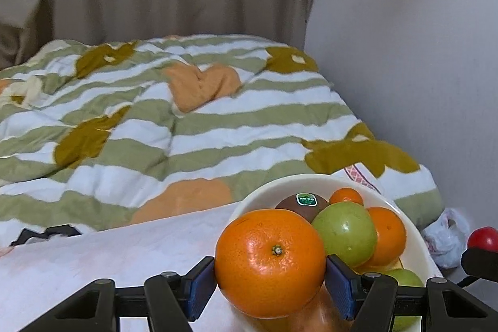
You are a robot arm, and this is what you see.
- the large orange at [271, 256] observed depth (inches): 5.1
